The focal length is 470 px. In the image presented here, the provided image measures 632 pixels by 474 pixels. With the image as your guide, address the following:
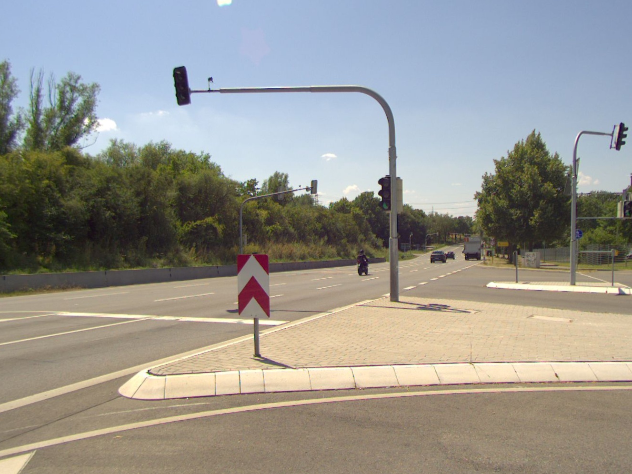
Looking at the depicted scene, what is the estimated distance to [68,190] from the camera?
26.4 metres

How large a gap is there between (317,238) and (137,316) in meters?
47.5

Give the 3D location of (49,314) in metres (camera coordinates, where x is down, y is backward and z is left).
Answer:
(1.79, -11.26, 6.40)

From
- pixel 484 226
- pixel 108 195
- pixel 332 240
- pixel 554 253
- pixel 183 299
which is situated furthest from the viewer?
pixel 554 253

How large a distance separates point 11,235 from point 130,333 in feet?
66.5

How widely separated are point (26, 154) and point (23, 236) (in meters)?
4.63

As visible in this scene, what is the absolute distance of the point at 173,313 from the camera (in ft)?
36.7

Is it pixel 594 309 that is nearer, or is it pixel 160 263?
pixel 594 309

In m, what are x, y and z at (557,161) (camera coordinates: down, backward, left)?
(-6.24, -40.45, -20.82)

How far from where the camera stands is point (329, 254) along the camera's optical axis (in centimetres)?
5650

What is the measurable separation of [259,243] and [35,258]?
23.5 meters

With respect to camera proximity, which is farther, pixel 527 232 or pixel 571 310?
pixel 527 232

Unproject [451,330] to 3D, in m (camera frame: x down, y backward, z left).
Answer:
(1.47, -7.58, -2.21)

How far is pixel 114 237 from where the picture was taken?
29509 millimetres

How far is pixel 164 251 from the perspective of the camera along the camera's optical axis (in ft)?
104

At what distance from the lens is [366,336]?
6995mm

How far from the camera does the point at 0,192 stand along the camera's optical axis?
2336cm

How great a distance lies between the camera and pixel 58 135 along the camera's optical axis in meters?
34.9

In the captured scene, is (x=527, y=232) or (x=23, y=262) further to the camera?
(x=527, y=232)

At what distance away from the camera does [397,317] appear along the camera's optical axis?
8.81 meters

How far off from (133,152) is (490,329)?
52.7 m

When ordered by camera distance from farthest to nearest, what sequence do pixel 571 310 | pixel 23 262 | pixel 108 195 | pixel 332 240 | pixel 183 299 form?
pixel 332 240 → pixel 108 195 → pixel 23 262 → pixel 183 299 → pixel 571 310

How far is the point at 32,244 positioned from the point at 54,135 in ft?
46.4
